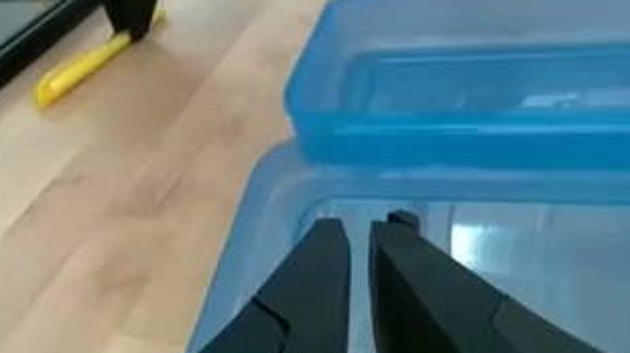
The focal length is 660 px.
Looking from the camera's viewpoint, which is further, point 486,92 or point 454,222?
point 486,92

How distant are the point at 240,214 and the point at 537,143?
0.13 m

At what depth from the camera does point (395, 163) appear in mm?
305

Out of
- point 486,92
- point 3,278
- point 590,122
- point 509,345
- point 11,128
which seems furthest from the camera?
point 11,128

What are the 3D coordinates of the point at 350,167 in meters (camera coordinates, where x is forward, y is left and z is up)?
(0.311, -0.016, 0.005)

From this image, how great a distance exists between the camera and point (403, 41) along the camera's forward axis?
406 millimetres

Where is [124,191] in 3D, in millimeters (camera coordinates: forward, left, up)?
(346, 101, -8)

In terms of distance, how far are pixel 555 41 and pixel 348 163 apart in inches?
6.23

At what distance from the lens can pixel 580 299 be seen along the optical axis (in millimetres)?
245

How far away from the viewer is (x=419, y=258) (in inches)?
3.54

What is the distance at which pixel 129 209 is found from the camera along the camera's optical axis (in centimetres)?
33.5

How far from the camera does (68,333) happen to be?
0.905 ft

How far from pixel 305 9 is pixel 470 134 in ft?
0.81

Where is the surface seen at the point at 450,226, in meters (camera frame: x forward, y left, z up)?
(0.284, -0.057, -0.021)

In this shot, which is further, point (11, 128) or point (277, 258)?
point (11, 128)

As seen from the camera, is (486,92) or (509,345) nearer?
(509,345)

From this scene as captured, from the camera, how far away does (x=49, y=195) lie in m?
0.35

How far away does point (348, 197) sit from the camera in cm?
30.3

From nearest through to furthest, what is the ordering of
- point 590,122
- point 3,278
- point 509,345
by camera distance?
point 509,345 → point 590,122 → point 3,278

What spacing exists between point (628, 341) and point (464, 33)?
8.64 inches

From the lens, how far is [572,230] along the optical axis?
271 mm

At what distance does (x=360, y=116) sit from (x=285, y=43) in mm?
171

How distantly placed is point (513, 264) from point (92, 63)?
331 millimetres
